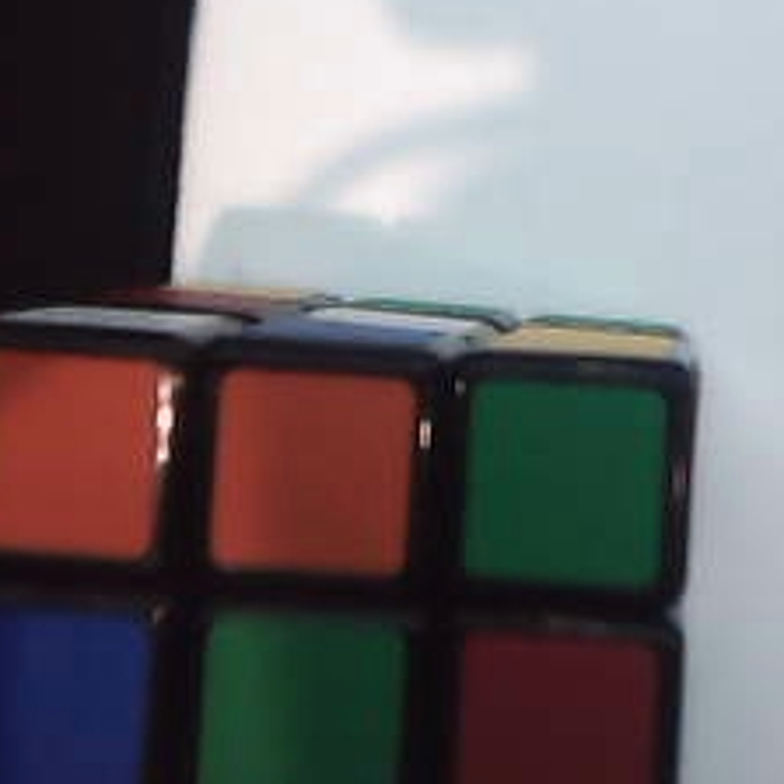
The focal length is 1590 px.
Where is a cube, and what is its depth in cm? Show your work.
Position in the image: (302, 747)
Opposite edges: (200, 715), (402, 728)
Apparent span = sqrt((402 - 200)**2 + (728 - 715)**2) = 202 px
Real span ~ 1.5 cm
Depth = focal length * real span / apparent span = 1590 * 1.5 / 202 = 11.8 cm
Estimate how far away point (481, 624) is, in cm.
11.8
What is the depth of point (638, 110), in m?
0.175
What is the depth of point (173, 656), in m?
0.118
